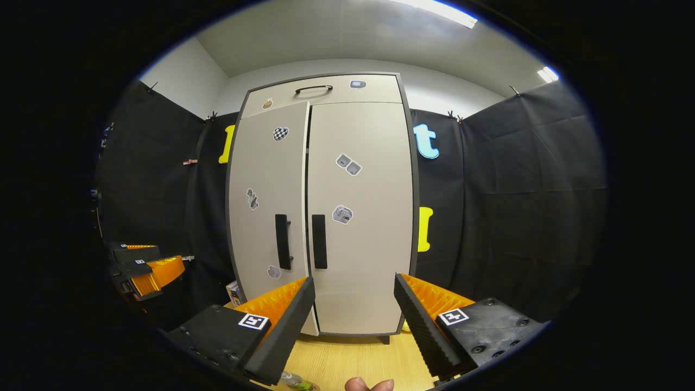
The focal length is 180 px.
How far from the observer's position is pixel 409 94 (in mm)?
1207

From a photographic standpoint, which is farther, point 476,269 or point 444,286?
point 444,286

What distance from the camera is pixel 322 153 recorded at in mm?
407

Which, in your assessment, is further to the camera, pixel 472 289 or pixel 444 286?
pixel 444 286

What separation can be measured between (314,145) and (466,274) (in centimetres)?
124.6

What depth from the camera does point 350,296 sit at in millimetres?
391

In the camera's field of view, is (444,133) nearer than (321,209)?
No

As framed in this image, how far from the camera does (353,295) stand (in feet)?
1.283

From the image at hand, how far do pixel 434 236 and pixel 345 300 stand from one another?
83.9 centimetres

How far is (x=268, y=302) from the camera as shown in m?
0.092

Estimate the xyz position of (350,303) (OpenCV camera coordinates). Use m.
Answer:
(0.005, 0.314, 0.391)

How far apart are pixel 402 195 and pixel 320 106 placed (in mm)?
348

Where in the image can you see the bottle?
(296, 382)

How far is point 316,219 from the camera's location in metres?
0.368

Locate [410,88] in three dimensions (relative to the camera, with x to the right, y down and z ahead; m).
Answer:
(0.584, -1.183, 1.247)

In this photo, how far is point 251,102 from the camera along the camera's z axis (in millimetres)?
432

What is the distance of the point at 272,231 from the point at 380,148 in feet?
1.138

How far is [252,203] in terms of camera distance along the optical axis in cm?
40.0
